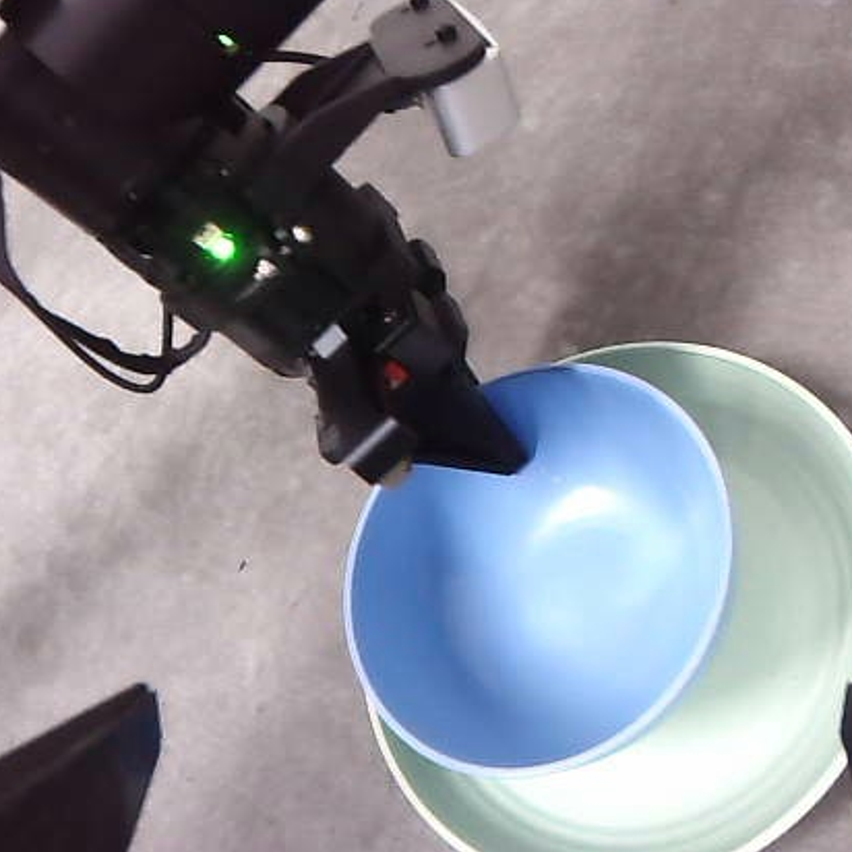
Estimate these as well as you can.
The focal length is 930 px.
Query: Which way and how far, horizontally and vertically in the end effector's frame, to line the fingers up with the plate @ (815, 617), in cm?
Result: 10.6 to the right, 8.3 down
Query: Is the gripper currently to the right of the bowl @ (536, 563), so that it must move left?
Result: no
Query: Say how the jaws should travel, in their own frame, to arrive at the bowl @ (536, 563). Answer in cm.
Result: 1.4 to the right, 8.6 down, 22.2 forward
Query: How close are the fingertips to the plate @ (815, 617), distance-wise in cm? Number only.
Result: 22.0
